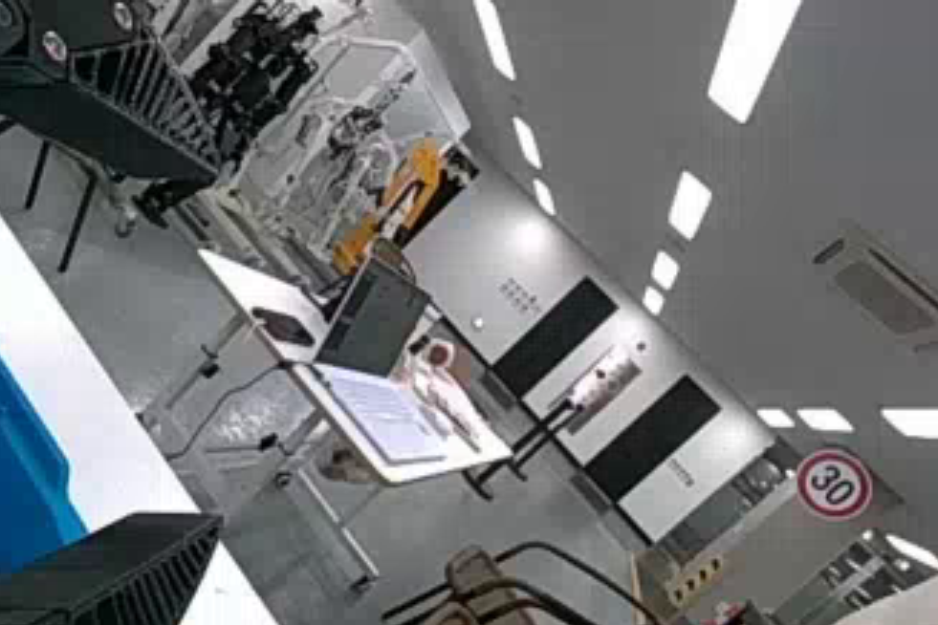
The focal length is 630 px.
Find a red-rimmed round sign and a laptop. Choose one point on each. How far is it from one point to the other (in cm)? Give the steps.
Red-rimmed round sign: pixel (836, 480), depth ~ 414.9 cm
Laptop: pixel (380, 313), depth ~ 128.5 cm
Offset across the image ~ 292.8 cm
Depth offset = 414.9 - 128.5 = 286.4 cm
Total distance = sqrt(offset across the image**2 + depth offset**2) = sqrt(292.8**2 + 286.4**2) = 409.6 cm
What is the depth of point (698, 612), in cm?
712.8
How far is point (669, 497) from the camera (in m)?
8.06
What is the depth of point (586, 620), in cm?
147.8
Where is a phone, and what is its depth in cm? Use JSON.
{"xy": [282, 325], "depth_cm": 120.9}
